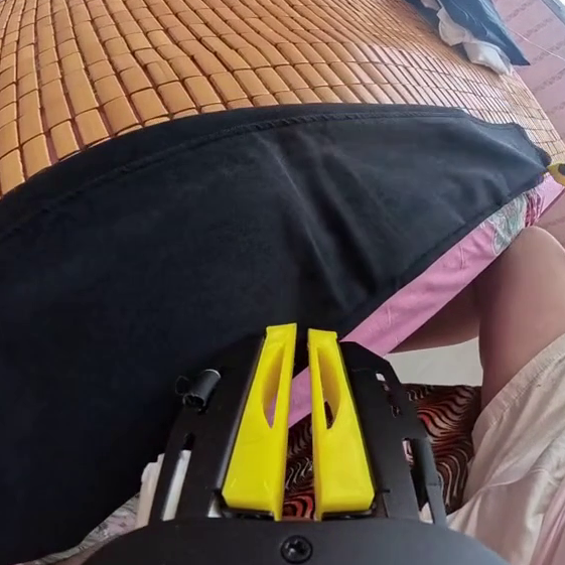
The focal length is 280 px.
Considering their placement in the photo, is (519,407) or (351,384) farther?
(519,407)

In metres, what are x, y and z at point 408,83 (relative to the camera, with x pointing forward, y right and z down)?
(0.316, 0.161, -0.280)

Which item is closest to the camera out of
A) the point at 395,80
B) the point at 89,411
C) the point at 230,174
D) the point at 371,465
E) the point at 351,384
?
the point at 371,465

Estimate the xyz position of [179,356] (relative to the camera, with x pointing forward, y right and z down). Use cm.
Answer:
(14.7, -5.7, 3.9)

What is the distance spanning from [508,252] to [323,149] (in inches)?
13.32

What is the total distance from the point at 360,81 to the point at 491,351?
1.204 feet

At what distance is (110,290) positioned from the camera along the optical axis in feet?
0.46

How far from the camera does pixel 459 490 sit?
200 millimetres

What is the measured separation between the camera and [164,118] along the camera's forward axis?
0.20 metres

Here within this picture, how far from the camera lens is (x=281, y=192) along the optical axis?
0.19 metres

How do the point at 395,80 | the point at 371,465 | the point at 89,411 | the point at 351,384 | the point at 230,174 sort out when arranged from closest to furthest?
the point at 371,465, the point at 351,384, the point at 89,411, the point at 230,174, the point at 395,80

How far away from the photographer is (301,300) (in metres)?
0.18

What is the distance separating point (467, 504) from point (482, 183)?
0.35 meters

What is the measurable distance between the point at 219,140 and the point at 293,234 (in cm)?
8.6

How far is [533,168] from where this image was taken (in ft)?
1.20

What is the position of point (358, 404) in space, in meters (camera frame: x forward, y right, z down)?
(0.079, 0.023, 0.037)

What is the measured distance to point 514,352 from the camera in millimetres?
250

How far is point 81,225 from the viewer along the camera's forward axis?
0.14 m

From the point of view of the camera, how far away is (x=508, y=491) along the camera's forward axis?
0.13m

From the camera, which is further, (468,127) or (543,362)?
(468,127)

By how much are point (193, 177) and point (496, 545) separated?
12.55 inches

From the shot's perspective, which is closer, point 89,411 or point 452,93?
point 89,411

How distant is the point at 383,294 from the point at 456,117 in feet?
1.02
